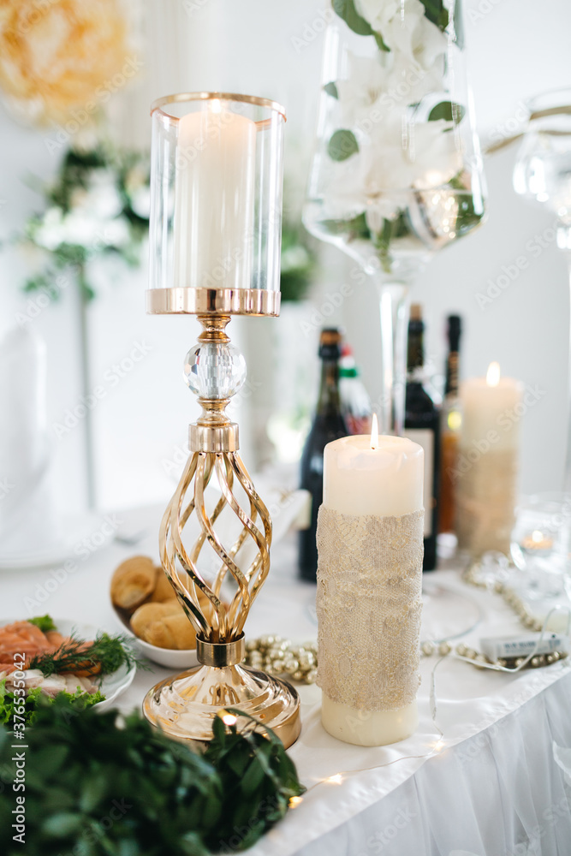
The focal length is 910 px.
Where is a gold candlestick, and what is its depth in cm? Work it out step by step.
Pixel: (215, 448)
Endpoints: (210, 735), (215, 93)
Size in pixels = √((215 − 210)² + (735 − 93)²) = 642 px
True size ≈ 42.4 cm
Distance from the camera = focal length × true size / size in pixels = 910 × 42.4 / 642 = 60.1 cm
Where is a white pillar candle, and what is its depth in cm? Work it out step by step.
Pixel: (359, 498)
Endpoints: (370, 745), (372, 436)
Size in pixels = √((372 − 370)² + (745 − 436)²) = 309 px
True size ≈ 20.2 cm
Distance from the camera = focal length × true size / size in pixels = 910 × 20.2 / 309 = 59.5 cm
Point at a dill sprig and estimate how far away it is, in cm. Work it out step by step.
Pixel: (87, 656)
Endpoints: (30, 662), (133, 651)
Size in pixels = √((133 − 30)² + (662 − 651)²) = 104 px
True size ≈ 7.4 cm
Distance from the camera = focal length × true size / size in pixels = 910 × 7.4 / 104 = 64.8 cm
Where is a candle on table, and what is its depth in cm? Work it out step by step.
Pixel: (369, 586)
Endpoints: (366, 743), (374, 419)
Size in pixels = √((374 − 366)² + (743 − 419)²) = 324 px
True size ≈ 21.3 cm
Distance from the camera = focal length × true size / size in pixels = 910 × 21.3 / 324 = 59.8 cm
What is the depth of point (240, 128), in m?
0.571
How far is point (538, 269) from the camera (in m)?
2.447
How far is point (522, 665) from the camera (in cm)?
69.1
